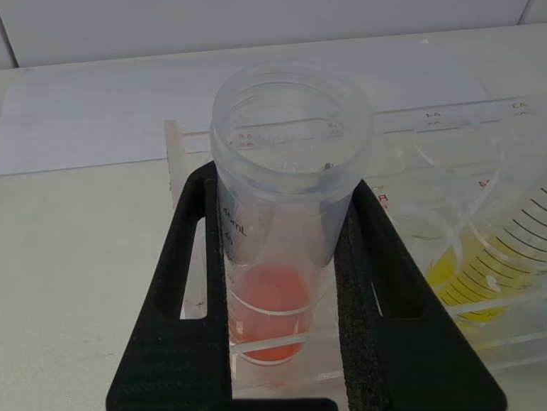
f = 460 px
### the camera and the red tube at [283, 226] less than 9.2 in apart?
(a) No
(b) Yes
(b) Yes

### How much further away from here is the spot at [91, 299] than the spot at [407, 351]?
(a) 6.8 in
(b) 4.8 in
(b) 4.8 in

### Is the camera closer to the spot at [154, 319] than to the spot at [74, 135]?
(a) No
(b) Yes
(b) Yes

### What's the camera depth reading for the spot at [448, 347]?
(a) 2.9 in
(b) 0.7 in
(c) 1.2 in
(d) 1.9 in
(a) 2.9 in

